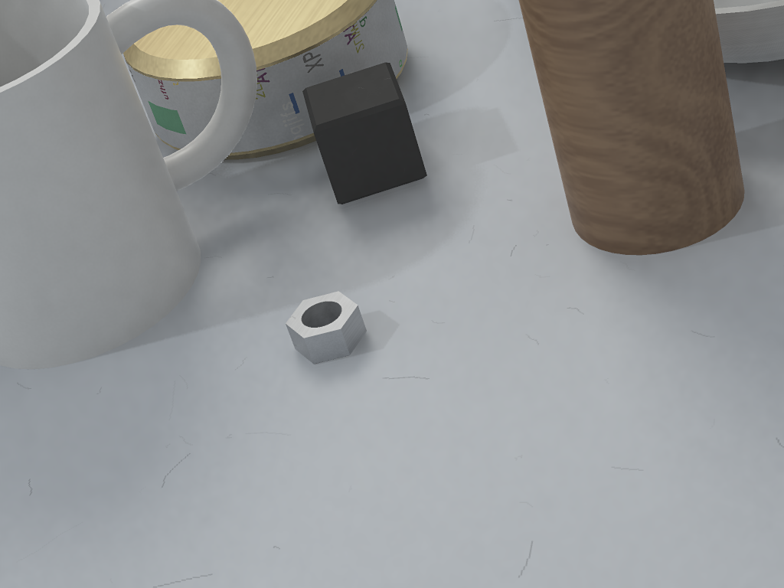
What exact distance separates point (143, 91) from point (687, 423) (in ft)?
0.723

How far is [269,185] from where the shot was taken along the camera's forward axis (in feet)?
1.537

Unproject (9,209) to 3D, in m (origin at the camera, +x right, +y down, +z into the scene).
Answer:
(-0.094, -0.021, 0.393)

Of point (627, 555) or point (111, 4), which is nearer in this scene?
point (627, 555)

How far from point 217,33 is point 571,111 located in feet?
0.365

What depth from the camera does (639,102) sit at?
367 mm

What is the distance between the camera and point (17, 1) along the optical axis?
43.0 centimetres

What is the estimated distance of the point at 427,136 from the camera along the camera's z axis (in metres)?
0.467

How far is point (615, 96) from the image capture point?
36.7 centimetres

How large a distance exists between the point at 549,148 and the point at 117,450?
146 mm

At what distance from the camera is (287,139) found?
1.560 feet

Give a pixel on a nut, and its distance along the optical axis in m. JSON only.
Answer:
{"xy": [326, 327], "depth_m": 0.389}

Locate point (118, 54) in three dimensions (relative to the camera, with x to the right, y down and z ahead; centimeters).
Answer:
(-7.0, -6.1, 40.9)

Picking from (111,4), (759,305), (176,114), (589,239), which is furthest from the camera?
(111,4)

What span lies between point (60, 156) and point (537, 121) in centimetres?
14.0

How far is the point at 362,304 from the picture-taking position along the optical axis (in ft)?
1.337

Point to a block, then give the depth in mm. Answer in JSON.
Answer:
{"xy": [364, 133], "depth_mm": 437}

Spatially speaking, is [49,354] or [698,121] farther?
[49,354]

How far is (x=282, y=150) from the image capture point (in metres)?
0.481
